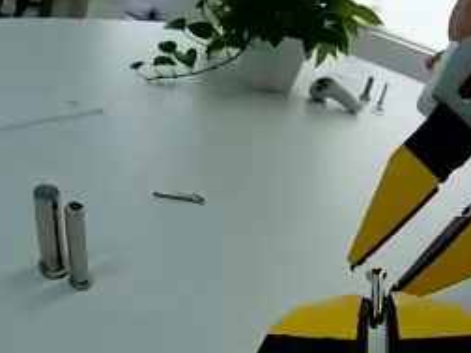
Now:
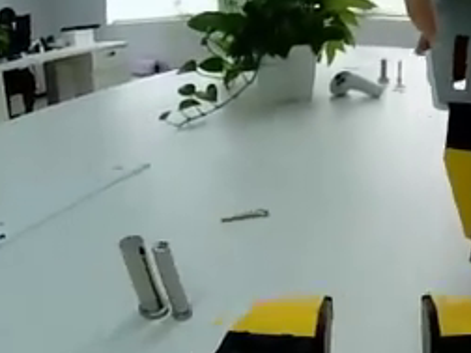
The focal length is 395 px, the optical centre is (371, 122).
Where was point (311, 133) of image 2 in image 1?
[276, 129]
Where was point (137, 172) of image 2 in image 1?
[89, 114]
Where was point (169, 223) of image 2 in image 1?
[100, 179]
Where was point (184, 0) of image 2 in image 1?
out of view
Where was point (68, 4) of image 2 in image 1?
out of view
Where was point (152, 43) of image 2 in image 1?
out of view
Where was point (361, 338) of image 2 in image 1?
out of view
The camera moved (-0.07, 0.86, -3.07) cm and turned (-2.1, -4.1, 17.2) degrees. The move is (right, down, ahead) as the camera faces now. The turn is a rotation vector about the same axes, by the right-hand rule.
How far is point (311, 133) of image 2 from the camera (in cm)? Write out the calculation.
In image 1: (276, 129)
Lens distortion: small
Corrected for the turn = (276, 129) rotated by (2.1, 4.1, -17.2) degrees = (309, 138)
Shift in y = 138 − 133 = 5 px, too small to triangulate
Depth by eye ≈ 66.4 cm
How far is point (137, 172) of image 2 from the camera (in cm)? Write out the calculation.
In image 1: (89, 114)
Lens distortion: too large to triangulate
Depth by eye ≈ 47.5 cm
